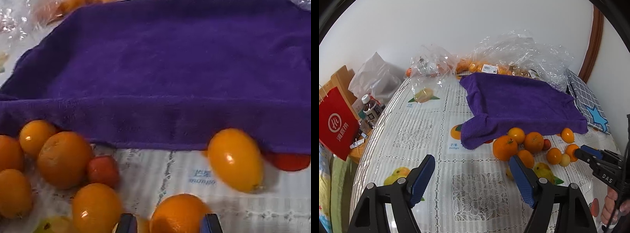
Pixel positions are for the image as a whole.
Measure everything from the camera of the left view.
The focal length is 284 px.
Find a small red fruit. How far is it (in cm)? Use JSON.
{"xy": [104, 169], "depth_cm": 17.9}
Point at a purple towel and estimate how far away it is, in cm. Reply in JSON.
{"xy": [189, 77], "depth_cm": 24.8}
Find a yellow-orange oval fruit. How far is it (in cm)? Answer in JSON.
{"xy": [235, 165], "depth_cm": 16.3}
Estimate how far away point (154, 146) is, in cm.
20.5
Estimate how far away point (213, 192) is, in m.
0.177
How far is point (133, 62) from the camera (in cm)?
28.2
